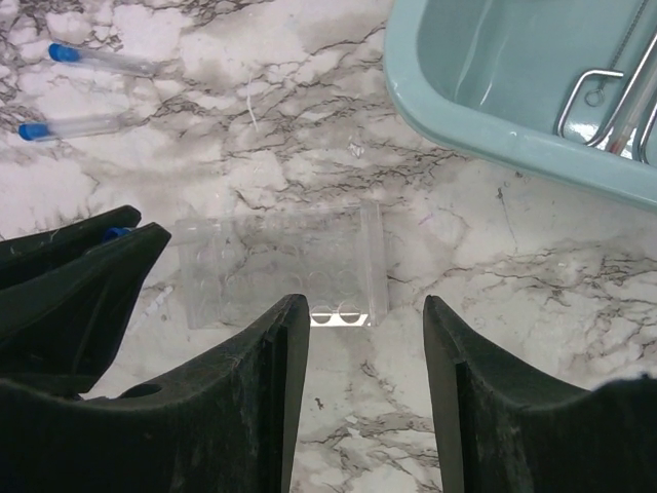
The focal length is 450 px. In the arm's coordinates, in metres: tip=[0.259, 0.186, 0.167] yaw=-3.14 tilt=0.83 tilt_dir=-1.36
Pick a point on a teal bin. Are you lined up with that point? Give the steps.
Teal bin: at (488, 59)
Spot straight below the gripper: (423, 261)
Gap right in the image: about 0.041 m
Gap up in the image: about 0.127 m
Image right, in the arm's axes = (cos(yaw), sin(yaw)) = (cos(-3.14), sin(-3.14)) = (-1.000, -0.002)
Image up, in the arm's axes = (-sin(yaw), cos(yaw)) = (0.002, -1.000)
Move = gap right * image right + gap up * image up = 0.041 * (-1.000, -0.002) + 0.127 * (0.002, -1.000) = (-0.041, -0.127) m
New position = tip + move = (0.259, 0.186) + (-0.041, -0.127) = (0.218, 0.059) m
Distance to move = sqrt((-0.041)^2 + (-0.127)^2) = 0.133 m
Lined up (within 0.02 m)? 0.133 >= 0.02, so no
